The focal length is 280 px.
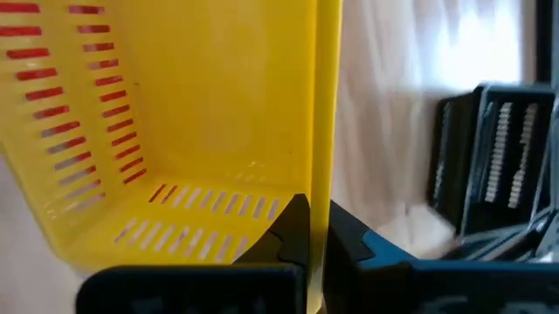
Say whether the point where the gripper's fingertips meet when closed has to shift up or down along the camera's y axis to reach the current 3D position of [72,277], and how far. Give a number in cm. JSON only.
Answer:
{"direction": "down", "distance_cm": 7.5}

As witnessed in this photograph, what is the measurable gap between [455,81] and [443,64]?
0.089 ft

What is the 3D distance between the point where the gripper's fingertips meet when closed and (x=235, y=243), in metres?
0.065

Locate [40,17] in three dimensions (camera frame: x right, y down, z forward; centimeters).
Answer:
(-11.3, -6.6, 13.1)

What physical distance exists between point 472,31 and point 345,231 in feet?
1.154

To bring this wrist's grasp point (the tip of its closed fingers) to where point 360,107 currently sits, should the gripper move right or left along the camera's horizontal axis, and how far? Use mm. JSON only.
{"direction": "right", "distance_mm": 66}

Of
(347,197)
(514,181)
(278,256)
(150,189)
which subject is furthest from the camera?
(514,181)

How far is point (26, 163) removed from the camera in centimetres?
12.7

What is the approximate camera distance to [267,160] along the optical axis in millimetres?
187

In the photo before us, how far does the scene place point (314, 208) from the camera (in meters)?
0.077

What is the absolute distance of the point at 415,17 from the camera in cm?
28.8

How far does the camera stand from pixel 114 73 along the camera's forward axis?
17.2cm

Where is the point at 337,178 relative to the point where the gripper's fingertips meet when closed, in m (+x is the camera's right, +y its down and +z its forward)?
(0.044, 0.002, 0.180)

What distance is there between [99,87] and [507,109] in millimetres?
409

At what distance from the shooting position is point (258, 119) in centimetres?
17.9

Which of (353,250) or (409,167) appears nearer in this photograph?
(353,250)

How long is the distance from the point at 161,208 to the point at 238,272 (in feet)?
0.524

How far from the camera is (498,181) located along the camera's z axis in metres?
0.348

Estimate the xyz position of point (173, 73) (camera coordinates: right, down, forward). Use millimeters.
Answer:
(-69, -53, 178)

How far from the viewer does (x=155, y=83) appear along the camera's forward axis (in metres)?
0.182

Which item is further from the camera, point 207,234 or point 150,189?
point 150,189

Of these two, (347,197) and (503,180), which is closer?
(347,197)

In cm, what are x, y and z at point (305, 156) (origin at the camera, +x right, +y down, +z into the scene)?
(1.3, -0.1, 17.9)

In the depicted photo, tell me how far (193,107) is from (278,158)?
0.210 feet

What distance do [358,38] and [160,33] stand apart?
0.593 feet

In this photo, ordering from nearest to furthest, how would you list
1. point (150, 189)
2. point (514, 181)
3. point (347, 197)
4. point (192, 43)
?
point (192, 43) < point (150, 189) < point (347, 197) < point (514, 181)

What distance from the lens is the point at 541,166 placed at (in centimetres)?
31.4
